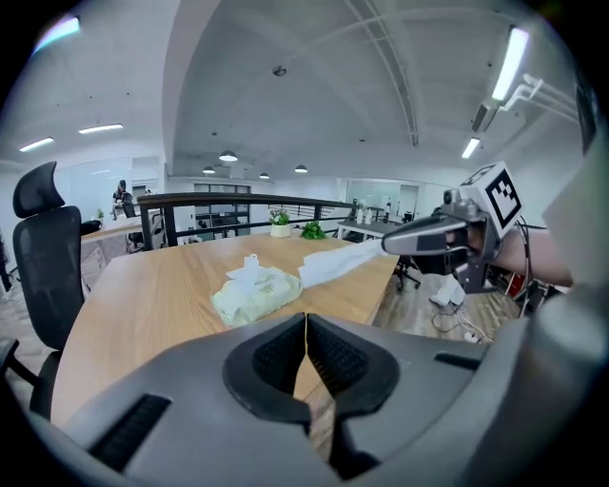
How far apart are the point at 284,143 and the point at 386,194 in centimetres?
438.1

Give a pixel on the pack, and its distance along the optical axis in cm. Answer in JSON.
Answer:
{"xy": [255, 289], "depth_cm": 25.9}

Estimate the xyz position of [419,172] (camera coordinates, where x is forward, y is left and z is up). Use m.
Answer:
(3.918, -4.018, 2.463)

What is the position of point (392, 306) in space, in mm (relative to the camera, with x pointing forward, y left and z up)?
(1410, -1012, -727)

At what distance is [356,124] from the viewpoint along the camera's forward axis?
337.5 cm

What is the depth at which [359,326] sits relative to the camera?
79 mm

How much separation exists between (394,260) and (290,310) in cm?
59.2

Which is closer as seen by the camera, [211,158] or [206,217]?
[211,158]

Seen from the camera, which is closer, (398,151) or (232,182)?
(398,151)

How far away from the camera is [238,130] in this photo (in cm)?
361.9

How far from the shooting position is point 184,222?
5215mm

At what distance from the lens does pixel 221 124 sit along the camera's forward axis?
3103mm

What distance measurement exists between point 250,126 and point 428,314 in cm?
576.4

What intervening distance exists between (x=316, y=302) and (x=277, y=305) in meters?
0.10

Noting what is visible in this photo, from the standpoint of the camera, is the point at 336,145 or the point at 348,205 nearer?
the point at 348,205

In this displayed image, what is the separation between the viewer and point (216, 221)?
231.83 inches

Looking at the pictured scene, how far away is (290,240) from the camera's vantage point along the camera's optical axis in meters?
0.84

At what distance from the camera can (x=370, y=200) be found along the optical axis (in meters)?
5.27
